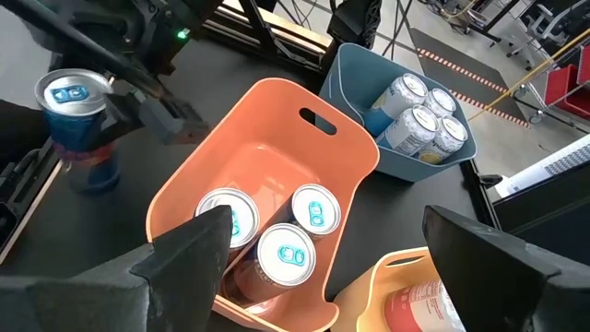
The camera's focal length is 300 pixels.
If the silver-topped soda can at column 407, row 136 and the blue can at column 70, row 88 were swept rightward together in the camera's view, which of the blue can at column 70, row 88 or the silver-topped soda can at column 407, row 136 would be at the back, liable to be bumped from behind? the blue can
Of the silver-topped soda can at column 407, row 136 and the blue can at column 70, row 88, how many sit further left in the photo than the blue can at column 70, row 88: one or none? none
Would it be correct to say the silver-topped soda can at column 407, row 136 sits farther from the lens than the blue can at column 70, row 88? yes
